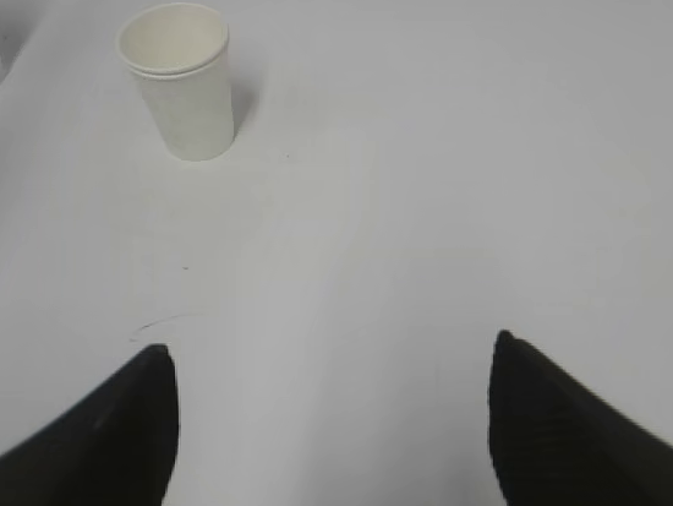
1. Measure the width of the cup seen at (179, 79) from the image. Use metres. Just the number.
0.061
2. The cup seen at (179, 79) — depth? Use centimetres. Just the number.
37.4
